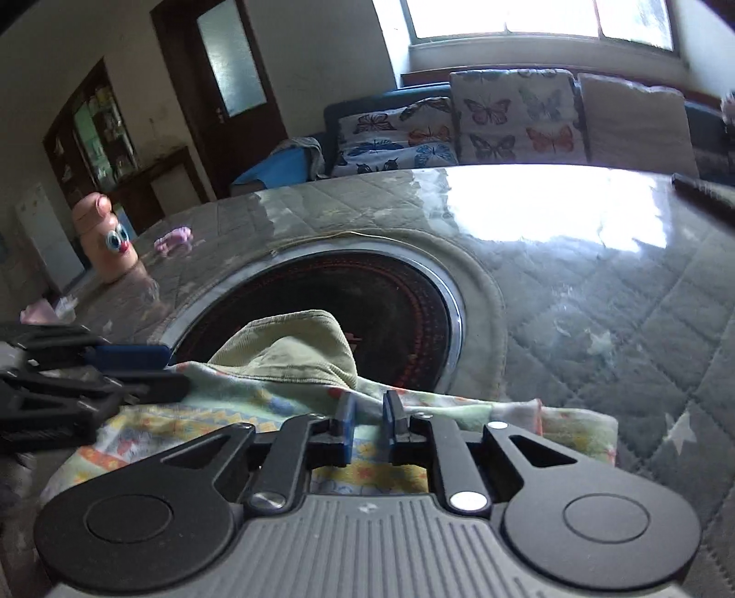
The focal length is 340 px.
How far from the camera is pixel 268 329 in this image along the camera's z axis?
230 millimetres

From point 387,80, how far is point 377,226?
1.731 metres

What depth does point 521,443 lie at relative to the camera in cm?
8.2

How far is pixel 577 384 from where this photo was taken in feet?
0.494

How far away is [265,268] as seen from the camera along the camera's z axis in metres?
0.334

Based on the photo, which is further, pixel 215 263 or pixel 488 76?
pixel 488 76

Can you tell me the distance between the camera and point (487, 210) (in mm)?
312

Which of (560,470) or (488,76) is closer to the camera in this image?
(560,470)

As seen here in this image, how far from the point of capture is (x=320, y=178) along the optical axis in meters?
1.568

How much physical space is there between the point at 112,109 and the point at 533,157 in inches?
148.41

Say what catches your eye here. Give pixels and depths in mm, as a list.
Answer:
- pink cartoon-faced container (107,239): 425 mm
- dark circular hotplate (367,299): 254 mm

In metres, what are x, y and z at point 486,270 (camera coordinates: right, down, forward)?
(0.087, -0.036, 0.240)

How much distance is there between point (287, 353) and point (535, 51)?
8.164 ft

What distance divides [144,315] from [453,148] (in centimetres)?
153.0

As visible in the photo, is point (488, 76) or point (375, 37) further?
point (375, 37)

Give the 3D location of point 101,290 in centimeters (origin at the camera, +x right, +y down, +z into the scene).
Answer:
(-45.9, -4.9, 45.5)

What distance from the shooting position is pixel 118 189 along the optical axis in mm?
1983

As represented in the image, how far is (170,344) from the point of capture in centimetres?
27.7
